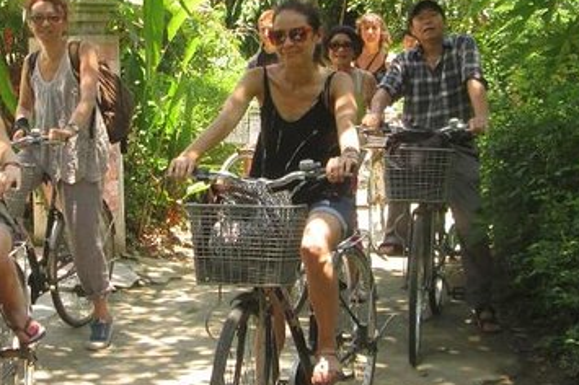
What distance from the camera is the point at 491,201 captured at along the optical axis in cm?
770

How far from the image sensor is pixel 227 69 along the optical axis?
56.4 ft

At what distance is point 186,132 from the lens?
11.7 metres

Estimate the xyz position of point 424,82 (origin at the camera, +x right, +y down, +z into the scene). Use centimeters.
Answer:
(87, -71, 794)

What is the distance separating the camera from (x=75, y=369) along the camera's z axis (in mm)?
7070

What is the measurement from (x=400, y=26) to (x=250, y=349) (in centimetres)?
1765

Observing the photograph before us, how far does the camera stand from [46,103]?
737cm

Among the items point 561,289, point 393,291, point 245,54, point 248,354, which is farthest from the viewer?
point 245,54

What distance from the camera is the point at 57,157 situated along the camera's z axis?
7501 mm

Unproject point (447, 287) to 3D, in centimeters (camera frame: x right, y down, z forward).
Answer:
(111, 67, 859)

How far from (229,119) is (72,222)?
2.50 m

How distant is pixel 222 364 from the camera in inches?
176

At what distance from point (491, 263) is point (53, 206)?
2.86 m

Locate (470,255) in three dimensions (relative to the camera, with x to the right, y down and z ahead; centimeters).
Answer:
(115, 40, 784)

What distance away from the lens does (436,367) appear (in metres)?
7.12

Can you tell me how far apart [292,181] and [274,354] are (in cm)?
71

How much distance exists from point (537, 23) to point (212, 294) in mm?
3362

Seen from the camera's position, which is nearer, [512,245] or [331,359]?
[331,359]

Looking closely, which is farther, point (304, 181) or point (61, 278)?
point (61, 278)

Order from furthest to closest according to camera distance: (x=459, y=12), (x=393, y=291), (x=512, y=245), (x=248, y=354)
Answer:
(x=459, y=12) → (x=393, y=291) → (x=512, y=245) → (x=248, y=354)

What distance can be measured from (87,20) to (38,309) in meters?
2.42

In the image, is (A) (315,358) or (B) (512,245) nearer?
(A) (315,358)

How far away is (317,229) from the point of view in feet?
16.5
